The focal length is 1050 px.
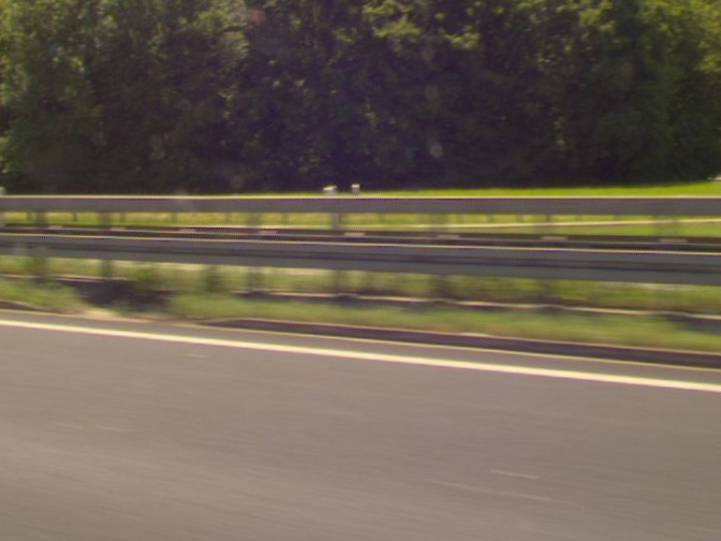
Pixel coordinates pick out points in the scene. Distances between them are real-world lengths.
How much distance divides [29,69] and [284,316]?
48.6 meters

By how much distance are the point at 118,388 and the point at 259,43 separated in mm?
48449

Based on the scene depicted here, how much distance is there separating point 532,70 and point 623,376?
165 feet

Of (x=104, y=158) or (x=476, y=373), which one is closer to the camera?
(x=476, y=373)

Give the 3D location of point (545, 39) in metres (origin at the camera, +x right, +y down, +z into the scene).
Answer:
(10.18, -12.25, 57.36)

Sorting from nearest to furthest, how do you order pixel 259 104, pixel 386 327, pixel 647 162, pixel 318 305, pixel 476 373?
pixel 476 373
pixel 386 327
pixel 318 305
pixel 259 104
pixel 647 162

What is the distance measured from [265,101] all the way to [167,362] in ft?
148

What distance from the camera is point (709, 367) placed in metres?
9.69

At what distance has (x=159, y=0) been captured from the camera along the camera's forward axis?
185ft

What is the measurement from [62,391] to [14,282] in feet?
23.9

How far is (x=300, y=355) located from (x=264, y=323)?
7.45 ft

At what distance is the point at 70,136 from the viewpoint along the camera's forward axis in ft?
184

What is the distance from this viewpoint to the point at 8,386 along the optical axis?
8.31 meters

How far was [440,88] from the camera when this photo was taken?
56490mm

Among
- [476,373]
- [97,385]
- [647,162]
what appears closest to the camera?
[97,385]

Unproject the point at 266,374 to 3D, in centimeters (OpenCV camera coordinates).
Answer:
(-78, 83, 892)

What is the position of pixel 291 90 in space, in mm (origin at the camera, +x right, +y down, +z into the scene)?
(-3484, -8770, 52786)

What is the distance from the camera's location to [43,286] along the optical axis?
49.4 ft

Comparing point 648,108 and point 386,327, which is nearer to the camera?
point 386,327

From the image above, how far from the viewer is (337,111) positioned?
52966 mm

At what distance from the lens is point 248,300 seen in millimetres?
13285

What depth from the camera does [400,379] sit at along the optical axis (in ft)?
29.0

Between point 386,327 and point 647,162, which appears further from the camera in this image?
point 647,162
